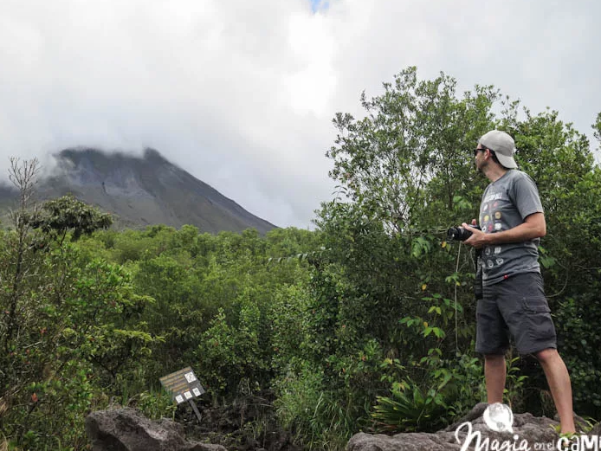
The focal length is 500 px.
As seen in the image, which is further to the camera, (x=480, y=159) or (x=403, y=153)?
(x=403, y=153)

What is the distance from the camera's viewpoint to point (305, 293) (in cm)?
653

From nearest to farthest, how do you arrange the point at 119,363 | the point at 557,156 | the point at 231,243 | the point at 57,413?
the point at 57,413 → the point at 557,156 → the point at 119,363 → the point at 231,243

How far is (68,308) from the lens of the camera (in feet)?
13.8

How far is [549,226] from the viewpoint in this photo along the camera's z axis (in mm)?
4514

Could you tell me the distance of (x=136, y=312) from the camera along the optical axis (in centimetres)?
783

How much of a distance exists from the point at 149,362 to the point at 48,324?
12.9ft

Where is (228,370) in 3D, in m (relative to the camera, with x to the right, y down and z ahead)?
(-1.17, 2.34, 8.12)

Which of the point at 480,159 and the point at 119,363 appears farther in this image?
the point at 119,363

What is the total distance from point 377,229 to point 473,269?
0.94m

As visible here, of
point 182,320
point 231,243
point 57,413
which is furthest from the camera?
point 231,243

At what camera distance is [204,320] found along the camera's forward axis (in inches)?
344

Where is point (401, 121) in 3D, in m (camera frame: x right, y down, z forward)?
(1.22, -1.26, 6.03)

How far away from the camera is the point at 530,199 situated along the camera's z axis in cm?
307

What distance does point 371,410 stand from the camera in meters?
4.71

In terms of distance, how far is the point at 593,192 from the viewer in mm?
4358

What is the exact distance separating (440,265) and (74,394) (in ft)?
10.8

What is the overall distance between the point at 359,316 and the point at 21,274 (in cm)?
292

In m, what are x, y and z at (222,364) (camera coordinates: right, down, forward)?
(-1.24, 2.19, 7.90)

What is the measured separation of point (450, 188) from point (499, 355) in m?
2.31

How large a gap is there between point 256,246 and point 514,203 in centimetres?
3486

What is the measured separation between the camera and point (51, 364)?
3796 millimetres

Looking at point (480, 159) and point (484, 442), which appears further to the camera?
point (480, 159)
